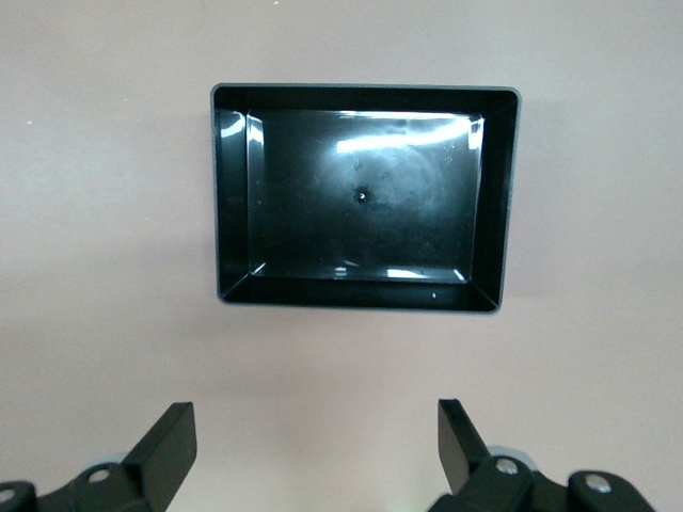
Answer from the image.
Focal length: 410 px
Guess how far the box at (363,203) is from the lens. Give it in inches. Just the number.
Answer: 21.4
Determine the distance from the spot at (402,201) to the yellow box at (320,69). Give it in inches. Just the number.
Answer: No yellow box visible
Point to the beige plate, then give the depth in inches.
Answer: Not found
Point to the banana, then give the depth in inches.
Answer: Banana not visible
